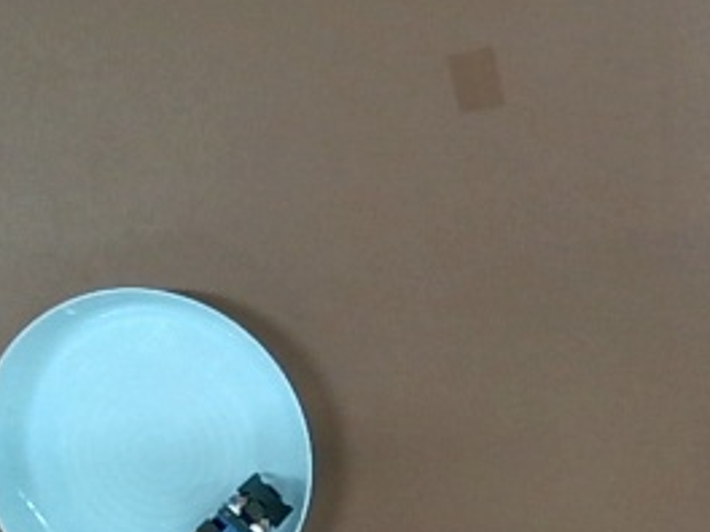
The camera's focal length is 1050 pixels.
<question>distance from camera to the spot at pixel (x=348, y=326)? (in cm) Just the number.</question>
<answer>57.4</answer>
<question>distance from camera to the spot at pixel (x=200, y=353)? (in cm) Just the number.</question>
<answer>59.2</answer>
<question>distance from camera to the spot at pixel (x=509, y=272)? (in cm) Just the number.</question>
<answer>55.3</answer>
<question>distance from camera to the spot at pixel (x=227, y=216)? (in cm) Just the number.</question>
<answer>58.8</answer>
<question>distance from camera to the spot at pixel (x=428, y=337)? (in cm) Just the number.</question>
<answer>56.4</answer>
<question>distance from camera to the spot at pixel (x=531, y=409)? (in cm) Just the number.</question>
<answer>55.2</answer>
